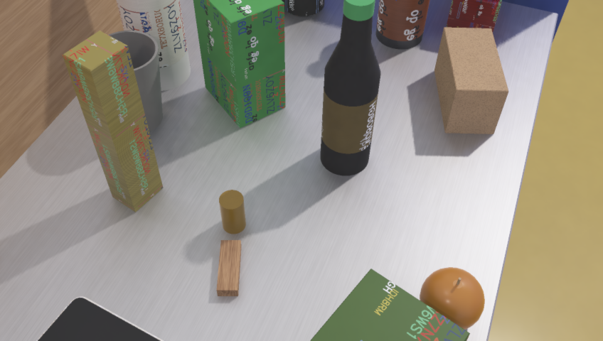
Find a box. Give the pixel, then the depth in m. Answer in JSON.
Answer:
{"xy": [243, 55], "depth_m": 0.725}

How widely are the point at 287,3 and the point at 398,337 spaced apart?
57.3 centimetres

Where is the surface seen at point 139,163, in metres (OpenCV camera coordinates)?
(-0.175, -0.007, 0.681)

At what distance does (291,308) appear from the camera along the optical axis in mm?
642

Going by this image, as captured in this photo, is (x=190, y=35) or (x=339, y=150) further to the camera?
(x=190, y=35)

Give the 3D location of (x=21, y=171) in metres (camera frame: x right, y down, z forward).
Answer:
(-0.336, 0.001, 0.756)

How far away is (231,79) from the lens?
0.75m

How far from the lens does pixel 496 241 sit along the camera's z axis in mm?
698

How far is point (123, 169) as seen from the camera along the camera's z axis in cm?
66.2

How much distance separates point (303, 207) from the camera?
2.379 feet

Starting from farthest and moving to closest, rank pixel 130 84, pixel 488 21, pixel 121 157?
pixel 488 21, pixel 121 157, pixel 130 84

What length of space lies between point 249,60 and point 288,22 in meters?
0.24

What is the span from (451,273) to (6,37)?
0.81 metres

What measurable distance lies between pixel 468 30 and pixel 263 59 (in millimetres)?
278

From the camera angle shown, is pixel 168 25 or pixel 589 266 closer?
pixel 168 25

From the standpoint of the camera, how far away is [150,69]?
72.7 centimetres

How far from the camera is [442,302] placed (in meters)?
0.59

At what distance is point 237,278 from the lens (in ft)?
2.13
